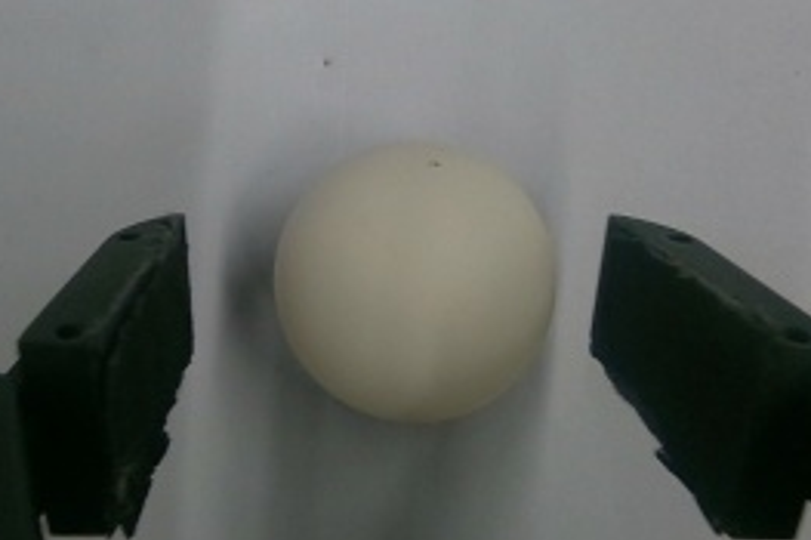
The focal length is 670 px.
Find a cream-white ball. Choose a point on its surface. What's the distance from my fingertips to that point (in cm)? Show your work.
Where the fingertips would meet: at (393, 263), depth ≈ 11.4 cm
Cream-white ball: at (414, 285), depth ≈ 8.4 cm
Forward = object depth − fingertip depth = 8.4 − 11.4 = -3.0 cm
Right of the fingertips ≈ 0.0 cm
Down from the fingertips ≈ 0.1 cm
Total distance = √(forward² + right² + down²) = √((-3.0)² + 0.0² + 0.1²) = 3.0 cm
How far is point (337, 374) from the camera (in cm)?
9.2
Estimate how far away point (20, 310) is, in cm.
12.6
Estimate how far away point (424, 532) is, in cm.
12.6
